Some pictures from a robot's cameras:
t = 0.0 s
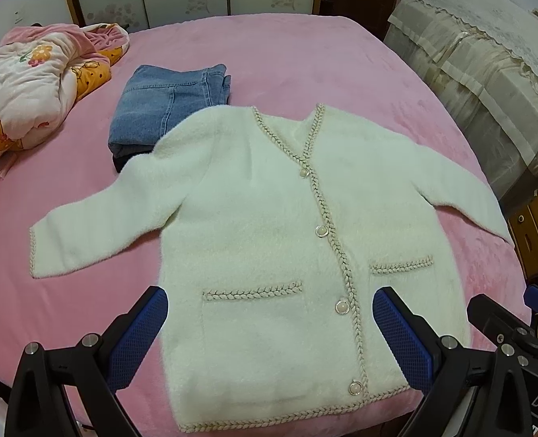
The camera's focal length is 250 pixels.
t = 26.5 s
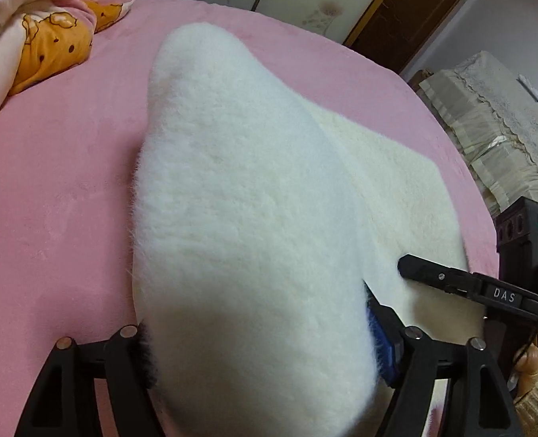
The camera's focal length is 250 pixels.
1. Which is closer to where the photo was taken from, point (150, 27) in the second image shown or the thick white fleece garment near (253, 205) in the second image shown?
The thick white fleece garment near (253, 205) in the second image shown.
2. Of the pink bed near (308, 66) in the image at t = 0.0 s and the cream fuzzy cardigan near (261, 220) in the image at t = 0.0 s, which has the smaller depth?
Closer: the cream fuzzy cardigan
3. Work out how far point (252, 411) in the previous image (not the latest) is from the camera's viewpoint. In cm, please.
Approximately 27.4 cm.
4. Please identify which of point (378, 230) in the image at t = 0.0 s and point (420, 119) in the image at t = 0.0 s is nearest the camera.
Point (378, 230) in the image at t = 0.0 s is closer to the camera.
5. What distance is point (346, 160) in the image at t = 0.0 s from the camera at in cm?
It's 49.1 cm away.
